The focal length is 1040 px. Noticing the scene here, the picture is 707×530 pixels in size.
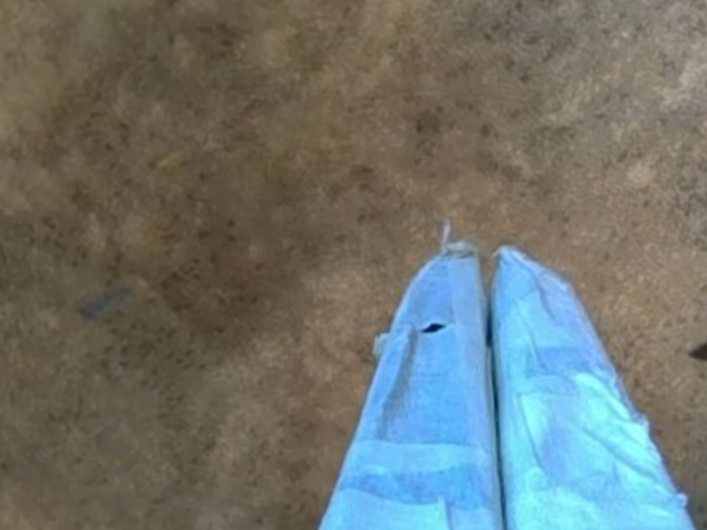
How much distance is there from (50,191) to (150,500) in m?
0.163

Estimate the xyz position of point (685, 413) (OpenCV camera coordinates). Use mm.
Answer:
(164, 74, 501)

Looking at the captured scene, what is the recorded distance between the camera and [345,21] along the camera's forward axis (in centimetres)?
47.4

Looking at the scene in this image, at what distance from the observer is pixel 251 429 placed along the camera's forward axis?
1.681 ft

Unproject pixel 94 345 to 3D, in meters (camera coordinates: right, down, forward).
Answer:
(-0.128, 0.040, 0.508)

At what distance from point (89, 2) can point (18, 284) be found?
139mm

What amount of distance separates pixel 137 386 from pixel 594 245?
0.768 feet

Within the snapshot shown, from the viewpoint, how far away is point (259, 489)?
519 millimetres

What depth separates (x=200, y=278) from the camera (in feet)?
1.638

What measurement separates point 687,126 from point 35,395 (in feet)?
1.120

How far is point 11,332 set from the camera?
509 millimetres

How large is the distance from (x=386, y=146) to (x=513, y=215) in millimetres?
68

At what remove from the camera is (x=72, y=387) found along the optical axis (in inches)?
20.18

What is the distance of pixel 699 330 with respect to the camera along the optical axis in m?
0.492

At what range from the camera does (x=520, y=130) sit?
47.9 centimetres

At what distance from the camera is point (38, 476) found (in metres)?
0.522

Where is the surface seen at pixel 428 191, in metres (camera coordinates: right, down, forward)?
(0.035, -0.034, 0.487)
